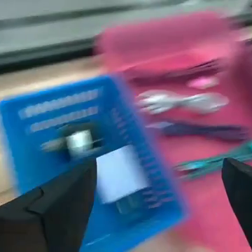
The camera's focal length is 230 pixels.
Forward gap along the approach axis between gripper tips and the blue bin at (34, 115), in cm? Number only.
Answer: 13.4
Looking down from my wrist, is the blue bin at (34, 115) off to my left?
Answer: yep
